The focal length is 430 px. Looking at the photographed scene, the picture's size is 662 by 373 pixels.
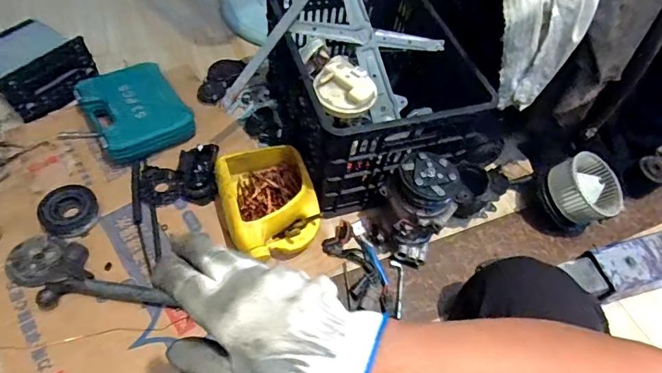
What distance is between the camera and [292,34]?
84.5 centimetres

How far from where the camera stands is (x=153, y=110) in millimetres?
1005

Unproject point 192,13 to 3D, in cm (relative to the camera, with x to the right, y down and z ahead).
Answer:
(-43.7, -54.7, 137.1)

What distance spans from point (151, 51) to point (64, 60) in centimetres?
23.1

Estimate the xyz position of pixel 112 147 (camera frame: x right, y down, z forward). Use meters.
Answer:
(-0.477, -0.086, 0.945)

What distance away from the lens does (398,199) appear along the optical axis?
82.9cm

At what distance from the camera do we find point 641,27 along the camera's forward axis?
2.605ft

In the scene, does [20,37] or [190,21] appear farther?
[190,21]

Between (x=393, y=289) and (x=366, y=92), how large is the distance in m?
0.39

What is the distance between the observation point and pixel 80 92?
100.3 cm

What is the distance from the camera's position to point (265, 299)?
0.904 ft

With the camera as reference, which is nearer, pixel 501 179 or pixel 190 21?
pixel 501 179

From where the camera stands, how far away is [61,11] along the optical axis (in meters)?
1.36

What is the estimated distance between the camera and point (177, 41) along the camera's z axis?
4.066 ft

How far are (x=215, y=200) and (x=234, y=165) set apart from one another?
8.5cm

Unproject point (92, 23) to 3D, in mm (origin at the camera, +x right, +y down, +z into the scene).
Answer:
(-733, -501, 1335)

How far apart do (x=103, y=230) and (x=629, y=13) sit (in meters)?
1.06

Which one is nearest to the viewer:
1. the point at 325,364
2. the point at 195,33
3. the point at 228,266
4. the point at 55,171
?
the point at 325,364

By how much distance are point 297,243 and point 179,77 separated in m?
0.58

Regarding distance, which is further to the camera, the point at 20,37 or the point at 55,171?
the point at 20,37

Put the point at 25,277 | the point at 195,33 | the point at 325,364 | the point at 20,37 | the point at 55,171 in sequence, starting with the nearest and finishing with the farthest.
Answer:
the point at 325,364 → the point at 25,277 → the point at 55,171 → the point at 20,37 → the point at 195,33

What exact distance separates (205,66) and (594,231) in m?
1.07

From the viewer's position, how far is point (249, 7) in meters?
1.34
